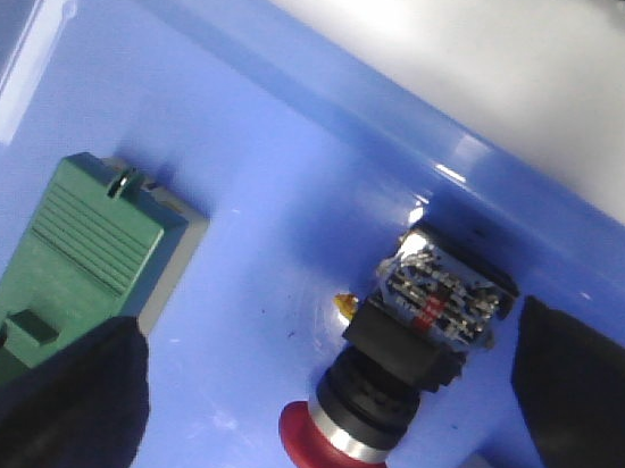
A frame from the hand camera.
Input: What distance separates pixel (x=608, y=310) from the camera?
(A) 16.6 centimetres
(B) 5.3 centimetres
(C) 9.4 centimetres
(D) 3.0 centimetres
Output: A
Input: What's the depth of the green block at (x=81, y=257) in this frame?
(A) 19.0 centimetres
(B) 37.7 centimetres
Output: A
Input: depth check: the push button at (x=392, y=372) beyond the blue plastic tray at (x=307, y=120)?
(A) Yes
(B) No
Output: B
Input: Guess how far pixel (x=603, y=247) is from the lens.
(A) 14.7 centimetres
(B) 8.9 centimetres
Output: A
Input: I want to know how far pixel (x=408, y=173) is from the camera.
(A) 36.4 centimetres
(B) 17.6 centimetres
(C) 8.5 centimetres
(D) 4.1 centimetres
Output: B
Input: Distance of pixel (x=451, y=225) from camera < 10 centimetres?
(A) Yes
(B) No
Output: B
